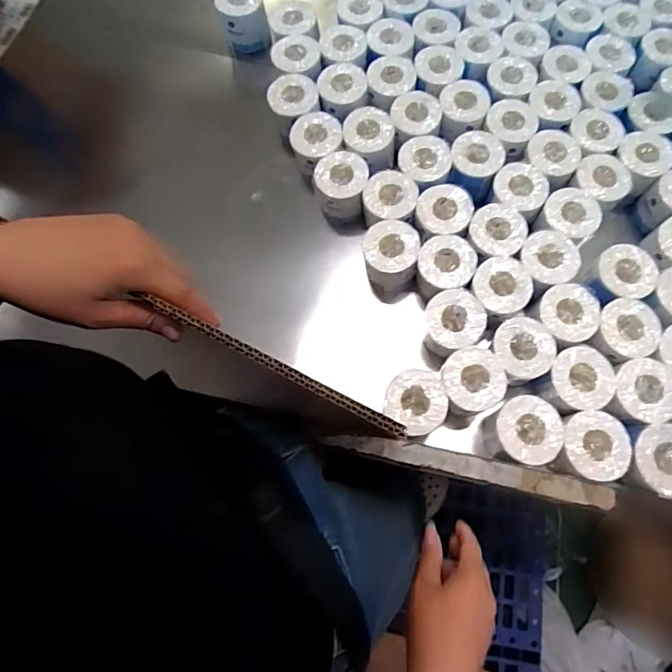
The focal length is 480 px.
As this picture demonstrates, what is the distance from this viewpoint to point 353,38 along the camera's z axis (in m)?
0.91

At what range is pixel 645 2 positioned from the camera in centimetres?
88.3

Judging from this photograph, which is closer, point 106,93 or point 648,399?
point 648,399

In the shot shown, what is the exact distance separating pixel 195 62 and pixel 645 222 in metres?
1.07

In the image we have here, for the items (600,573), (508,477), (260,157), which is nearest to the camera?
(508,477)

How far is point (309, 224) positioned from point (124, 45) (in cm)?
72.6

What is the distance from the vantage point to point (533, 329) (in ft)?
2.44

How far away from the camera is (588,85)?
84.0 cm

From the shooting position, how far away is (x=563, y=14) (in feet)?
2.94

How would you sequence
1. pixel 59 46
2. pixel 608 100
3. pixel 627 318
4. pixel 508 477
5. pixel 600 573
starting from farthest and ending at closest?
pixel 600 573 > pixel 59 46 > pixel 608 100 > pixel 627 318 > pixel 508 477

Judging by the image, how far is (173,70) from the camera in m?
1.15

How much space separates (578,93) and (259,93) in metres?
0.68

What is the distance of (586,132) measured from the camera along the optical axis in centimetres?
81.4

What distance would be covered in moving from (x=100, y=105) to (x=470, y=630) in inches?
52.78

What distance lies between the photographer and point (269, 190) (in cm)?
98.7

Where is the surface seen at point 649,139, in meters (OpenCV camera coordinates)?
(0.592, -0.369, 0.797)

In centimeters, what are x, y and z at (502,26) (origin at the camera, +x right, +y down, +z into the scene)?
(34.9, -65.0, 88.6)

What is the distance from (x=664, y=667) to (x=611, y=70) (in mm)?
1522

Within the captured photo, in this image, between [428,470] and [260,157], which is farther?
[260,157]

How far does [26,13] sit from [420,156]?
3.446 ft

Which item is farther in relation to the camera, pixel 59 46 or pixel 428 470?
pixel 59 46

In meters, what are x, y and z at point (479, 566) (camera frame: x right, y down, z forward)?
(0.128, 0.195, 0.444)

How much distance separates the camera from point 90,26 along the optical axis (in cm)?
117.9
